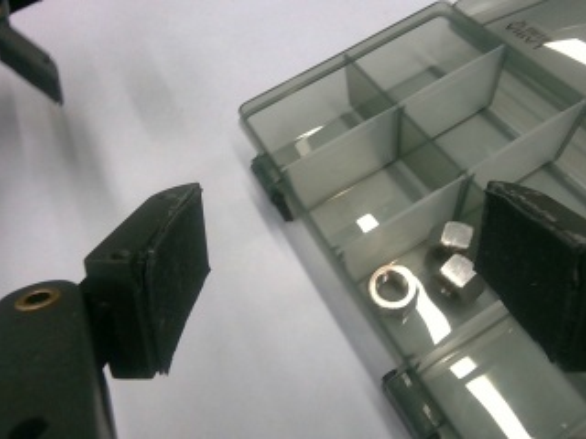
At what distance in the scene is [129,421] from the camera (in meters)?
0.182

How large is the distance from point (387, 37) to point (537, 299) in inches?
6.92

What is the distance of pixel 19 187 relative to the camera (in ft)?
0.883

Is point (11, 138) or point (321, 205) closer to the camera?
point (321, 205)

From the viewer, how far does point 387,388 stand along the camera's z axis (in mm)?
143

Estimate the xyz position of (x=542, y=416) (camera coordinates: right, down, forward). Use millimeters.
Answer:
(97, 77, 149)

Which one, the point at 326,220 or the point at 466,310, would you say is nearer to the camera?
the point at 466,310

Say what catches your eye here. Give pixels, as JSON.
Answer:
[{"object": "metal ring", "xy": [394, 289]}]

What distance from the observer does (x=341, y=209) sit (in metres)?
0.210

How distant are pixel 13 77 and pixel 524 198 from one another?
15.35 inches

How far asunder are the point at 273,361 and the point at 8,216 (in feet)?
0.650

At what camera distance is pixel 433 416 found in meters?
0.125

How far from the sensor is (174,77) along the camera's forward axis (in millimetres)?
293

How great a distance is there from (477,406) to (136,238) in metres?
0.149

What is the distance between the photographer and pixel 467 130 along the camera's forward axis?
0.713 feet

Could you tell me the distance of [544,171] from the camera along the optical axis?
19.5cm

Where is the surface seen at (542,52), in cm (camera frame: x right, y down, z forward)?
(15.3, -10.2, 23.3)

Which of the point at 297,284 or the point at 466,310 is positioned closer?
the point at 466,310
